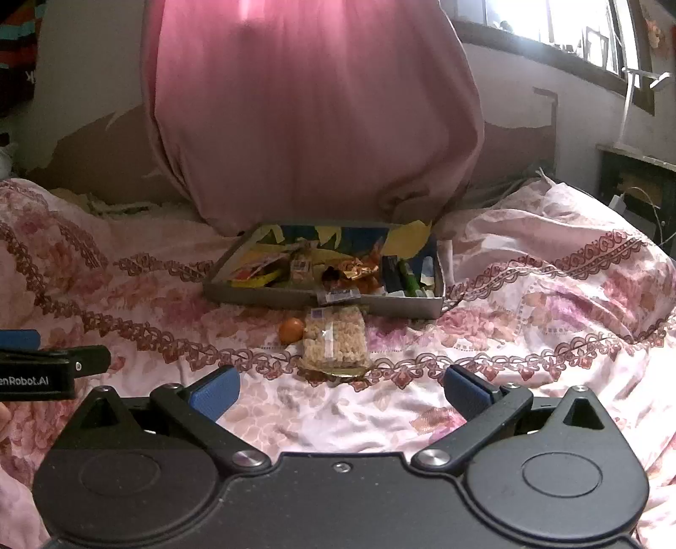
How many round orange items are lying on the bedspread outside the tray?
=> There is one round orange item on the bedspread.
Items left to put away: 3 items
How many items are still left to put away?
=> There are 3 items left to put away.
Give me the depth of the spot at pixel (154, 369). [centimeters]
=> About 32.7 cm
From the viewpoint of this shot, is the pink curtain at (312, 113) under 40 cm away? Answer yes or no.
=> No
Measure the small orange at (292, 330) to the pink curtain at (312, 113), straight line. [centimeters]
=> About 54.0 cm
Say the depth of the spot at pixel (167, 102). [centimeters]
=> About 59.8 cm
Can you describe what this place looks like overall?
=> It looks like a bedroom, with a floral bedspread in front of a wall where a large pink cloth hangs. A shallow tray of packets and other small things sits on the bed, with a clear packet and a round orange item just in front of it. A dark gripper with blue pads reaches in from the bottom, and light comes through a window at the upper right.
